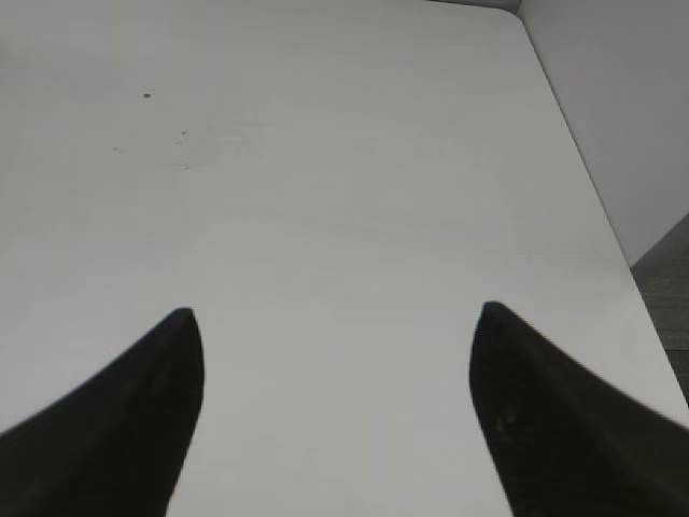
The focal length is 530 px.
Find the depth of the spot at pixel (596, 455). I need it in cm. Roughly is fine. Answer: 7 cm
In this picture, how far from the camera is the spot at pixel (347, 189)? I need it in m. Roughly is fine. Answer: 0.43 m
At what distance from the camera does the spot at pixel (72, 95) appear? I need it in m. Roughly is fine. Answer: 0.45 m
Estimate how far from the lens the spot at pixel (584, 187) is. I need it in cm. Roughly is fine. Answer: 47 cm
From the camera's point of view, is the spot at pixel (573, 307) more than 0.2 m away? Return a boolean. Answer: true
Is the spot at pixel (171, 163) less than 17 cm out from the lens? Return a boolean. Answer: false
